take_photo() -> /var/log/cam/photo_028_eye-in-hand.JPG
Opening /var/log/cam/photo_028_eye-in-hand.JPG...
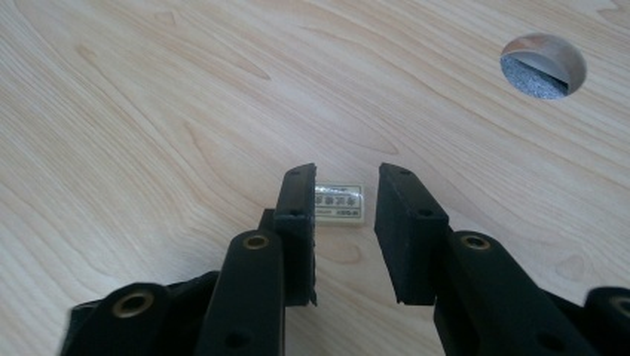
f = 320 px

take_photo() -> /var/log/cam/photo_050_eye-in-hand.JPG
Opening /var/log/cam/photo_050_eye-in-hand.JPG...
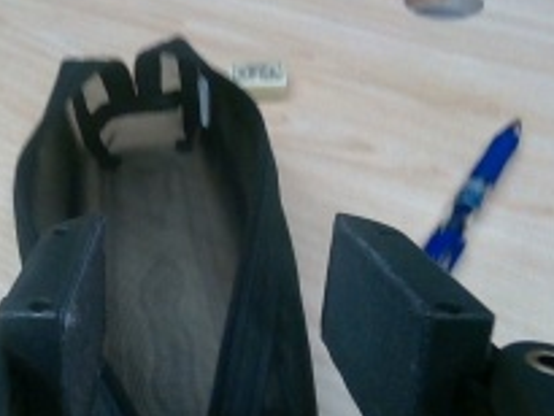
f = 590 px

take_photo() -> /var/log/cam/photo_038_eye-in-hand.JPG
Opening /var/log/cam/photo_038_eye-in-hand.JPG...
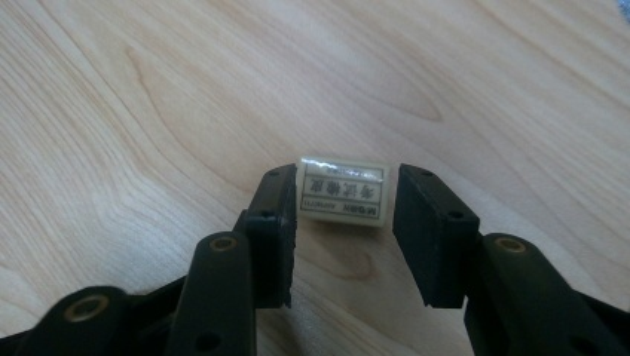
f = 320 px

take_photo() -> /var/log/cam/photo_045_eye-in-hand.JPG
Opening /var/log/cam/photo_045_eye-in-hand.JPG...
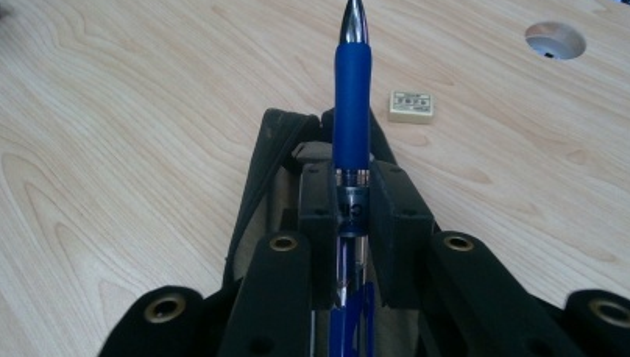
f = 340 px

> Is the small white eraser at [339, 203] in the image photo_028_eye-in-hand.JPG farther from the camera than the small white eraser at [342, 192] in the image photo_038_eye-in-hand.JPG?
Yes.
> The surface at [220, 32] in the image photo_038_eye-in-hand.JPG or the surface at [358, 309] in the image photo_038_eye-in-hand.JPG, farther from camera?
surface at [220, 32] in the image photo_038_eye-in-hand.JPG
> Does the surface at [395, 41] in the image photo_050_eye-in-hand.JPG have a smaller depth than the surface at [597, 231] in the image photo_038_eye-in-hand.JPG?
No.
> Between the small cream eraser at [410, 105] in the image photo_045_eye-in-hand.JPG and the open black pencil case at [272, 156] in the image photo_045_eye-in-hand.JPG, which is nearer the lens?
open black pencil case
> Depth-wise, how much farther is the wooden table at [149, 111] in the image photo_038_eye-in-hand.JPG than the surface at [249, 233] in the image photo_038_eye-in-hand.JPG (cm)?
6.2
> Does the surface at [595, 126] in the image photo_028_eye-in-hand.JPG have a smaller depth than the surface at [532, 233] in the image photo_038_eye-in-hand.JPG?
No.
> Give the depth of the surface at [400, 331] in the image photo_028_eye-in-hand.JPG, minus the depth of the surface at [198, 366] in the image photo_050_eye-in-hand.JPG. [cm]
-6.3
